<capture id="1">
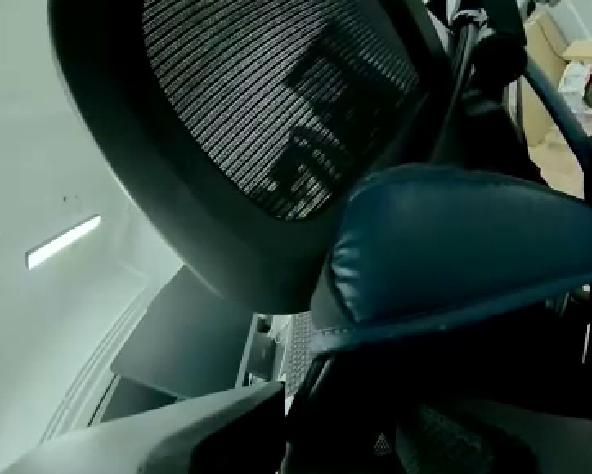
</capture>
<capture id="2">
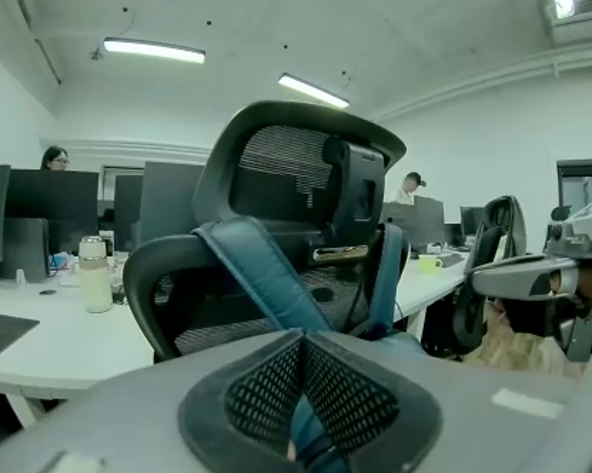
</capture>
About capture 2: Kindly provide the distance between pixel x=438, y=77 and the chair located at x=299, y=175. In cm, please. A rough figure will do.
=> About 356 cm.
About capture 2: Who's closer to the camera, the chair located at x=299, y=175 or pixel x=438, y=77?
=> The chair located at x=299, y=175 is nearer.
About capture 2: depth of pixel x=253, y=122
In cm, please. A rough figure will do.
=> Roughly 22 cm.
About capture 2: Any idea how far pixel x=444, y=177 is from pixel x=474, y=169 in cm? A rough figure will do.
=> I'd say 41 cm.
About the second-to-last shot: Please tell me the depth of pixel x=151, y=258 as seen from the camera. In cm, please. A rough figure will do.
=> About 374 cm from the camera.
